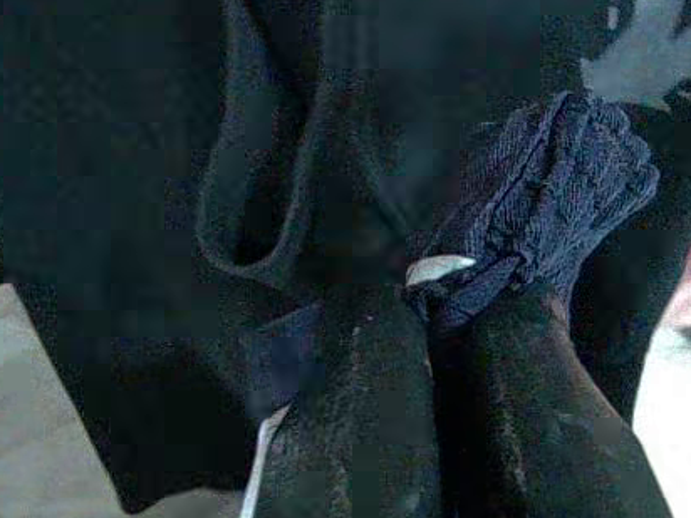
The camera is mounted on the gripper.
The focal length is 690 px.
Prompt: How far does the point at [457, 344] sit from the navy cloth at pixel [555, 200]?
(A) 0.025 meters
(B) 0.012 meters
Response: A

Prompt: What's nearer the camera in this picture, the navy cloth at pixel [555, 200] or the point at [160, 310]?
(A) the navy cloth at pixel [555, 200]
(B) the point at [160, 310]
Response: A

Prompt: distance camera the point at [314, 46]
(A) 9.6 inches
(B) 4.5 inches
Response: A

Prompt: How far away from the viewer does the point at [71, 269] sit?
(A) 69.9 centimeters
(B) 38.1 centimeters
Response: B

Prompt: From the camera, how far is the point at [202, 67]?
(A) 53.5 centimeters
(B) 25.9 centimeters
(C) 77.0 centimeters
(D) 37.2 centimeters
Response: B

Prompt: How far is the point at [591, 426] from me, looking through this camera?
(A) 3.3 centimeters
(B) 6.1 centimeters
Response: B

